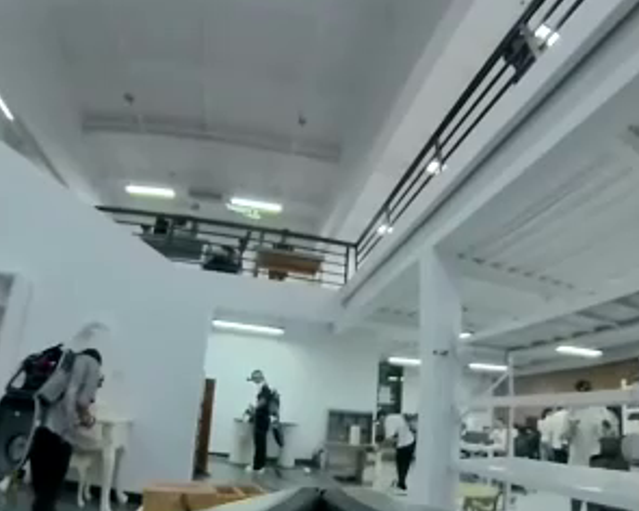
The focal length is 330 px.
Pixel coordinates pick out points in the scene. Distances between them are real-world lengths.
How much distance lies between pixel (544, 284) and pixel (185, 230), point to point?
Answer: 5.18 metres
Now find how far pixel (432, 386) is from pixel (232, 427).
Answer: 3.82 metres
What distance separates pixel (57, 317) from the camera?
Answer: 2.56 metres
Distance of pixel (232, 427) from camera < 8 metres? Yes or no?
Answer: Yes
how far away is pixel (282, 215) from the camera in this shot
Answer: 8.69 metres
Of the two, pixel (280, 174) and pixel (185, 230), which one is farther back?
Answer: Pixel (280, 174)
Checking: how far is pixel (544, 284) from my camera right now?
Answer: 3.44 metres
